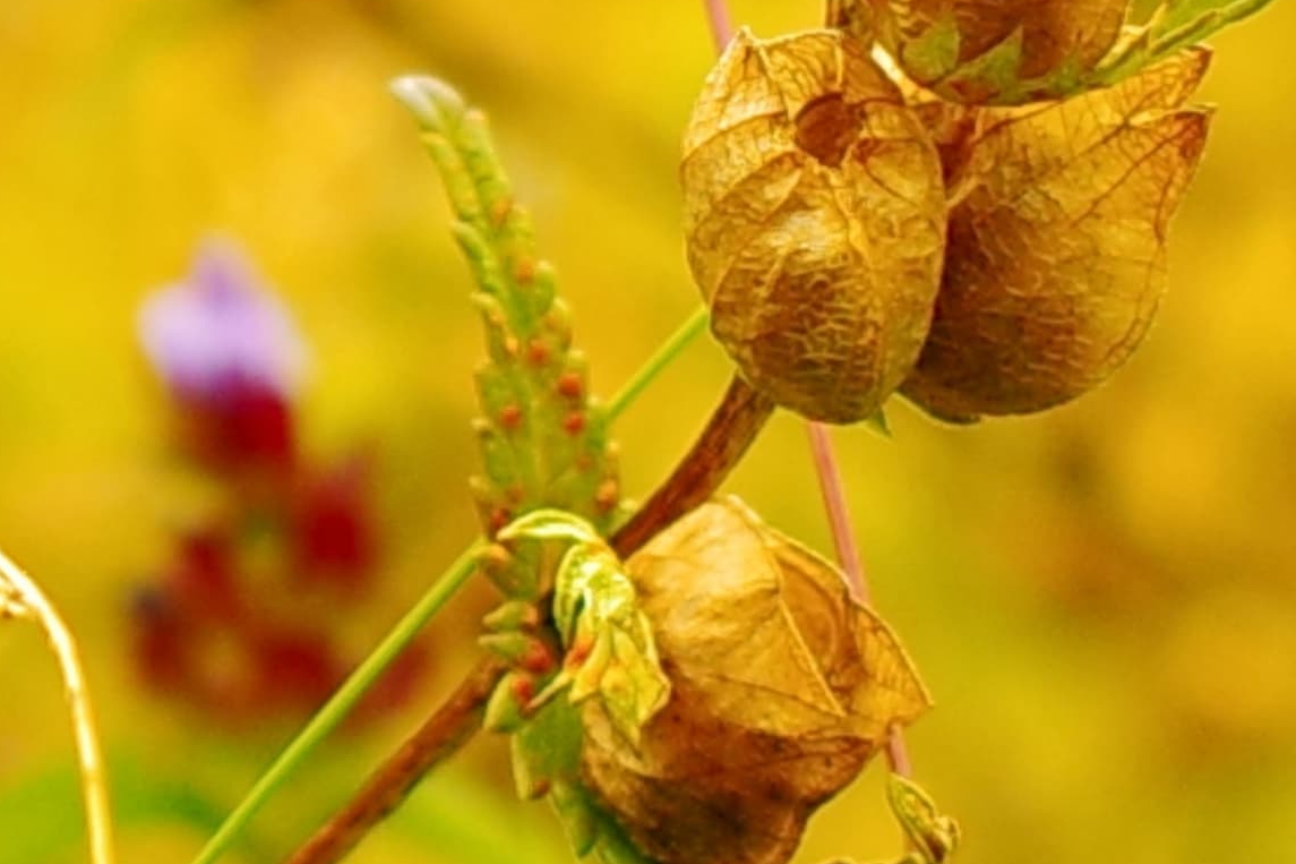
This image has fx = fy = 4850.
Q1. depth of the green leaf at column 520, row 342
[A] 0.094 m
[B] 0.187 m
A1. [B] 0.187 m

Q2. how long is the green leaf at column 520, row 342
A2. 0.020 m.

